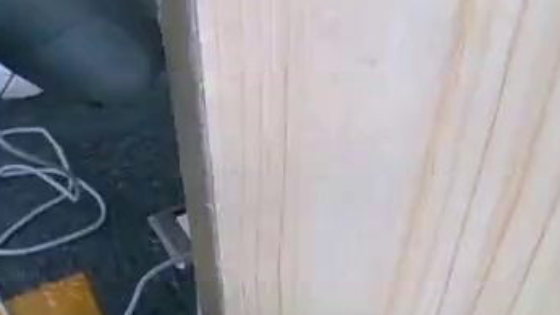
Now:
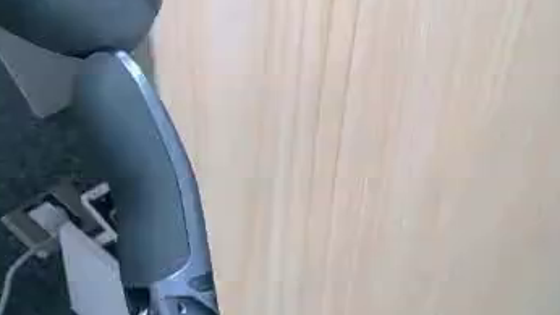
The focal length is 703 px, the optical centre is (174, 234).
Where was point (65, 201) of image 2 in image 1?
hidden
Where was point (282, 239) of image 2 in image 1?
out of view
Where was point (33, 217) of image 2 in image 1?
[180, 223]
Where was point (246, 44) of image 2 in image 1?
[369, 268]
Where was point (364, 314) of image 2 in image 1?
out of view
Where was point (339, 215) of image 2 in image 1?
out of view
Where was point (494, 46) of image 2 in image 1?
out of view
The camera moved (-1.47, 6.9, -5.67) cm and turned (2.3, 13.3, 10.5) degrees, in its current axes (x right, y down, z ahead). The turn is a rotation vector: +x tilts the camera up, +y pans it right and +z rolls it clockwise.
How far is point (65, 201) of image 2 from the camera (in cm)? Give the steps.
Match in image 1: hidden, so can't triangulate
Depth by eye ≈ 102.8 cm
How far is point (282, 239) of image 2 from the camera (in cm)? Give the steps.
Match in image 1: out of view, so can't triangulate
Depth by eye ≈ 29.8 cm
